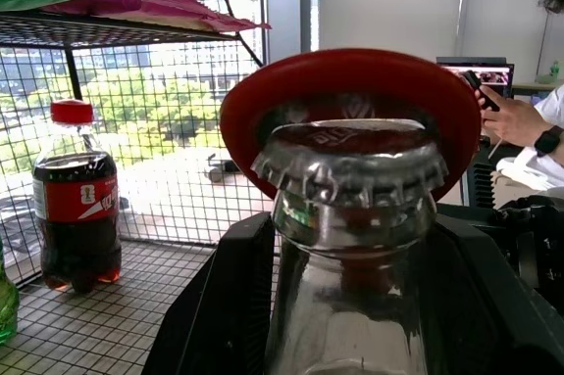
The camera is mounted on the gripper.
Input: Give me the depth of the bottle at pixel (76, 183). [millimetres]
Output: 291 millimetres.
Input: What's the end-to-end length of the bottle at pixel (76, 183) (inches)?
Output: 6.1 inches.
